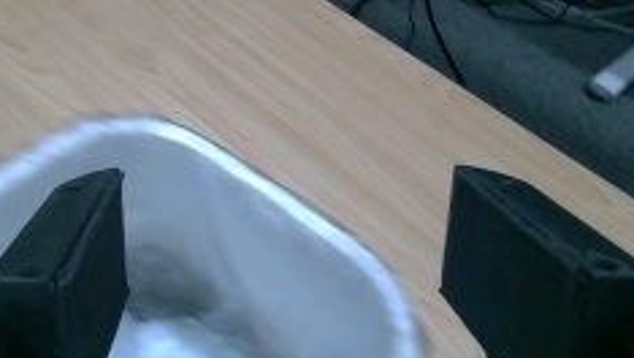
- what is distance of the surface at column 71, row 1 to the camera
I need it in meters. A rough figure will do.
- 0.46 meters, roughly.
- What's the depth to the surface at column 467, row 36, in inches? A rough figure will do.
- It's roughly 68 inches from the lens.
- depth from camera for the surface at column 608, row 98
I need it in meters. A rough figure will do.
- Maybe 1.64 meters.
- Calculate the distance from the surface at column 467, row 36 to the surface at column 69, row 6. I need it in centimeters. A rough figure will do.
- Around 144 centimeters.
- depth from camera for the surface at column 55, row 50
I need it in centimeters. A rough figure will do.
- Its depth is about 42 centimeters.
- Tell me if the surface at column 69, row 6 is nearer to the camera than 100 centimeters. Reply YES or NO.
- YES.
